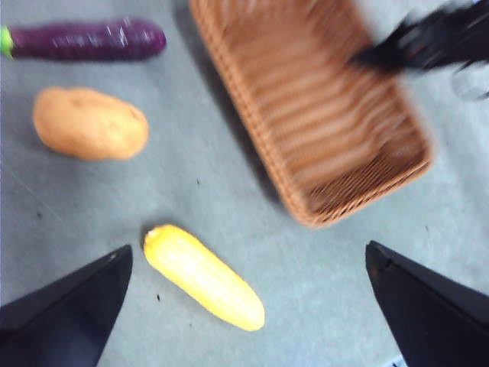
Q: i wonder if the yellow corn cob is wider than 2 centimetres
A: yes
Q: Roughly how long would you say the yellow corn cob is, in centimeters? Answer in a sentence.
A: Measured end to end, the yellow corn cob is approximately 14.1 centimetres.
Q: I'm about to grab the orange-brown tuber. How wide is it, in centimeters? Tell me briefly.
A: The orange-brown tuber is approximately 6.1 centimetres in width.
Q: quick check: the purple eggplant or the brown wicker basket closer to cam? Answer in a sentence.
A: Of the purple eggplant and the brown wicker basket, the shallower in depth is the purple eggplant.
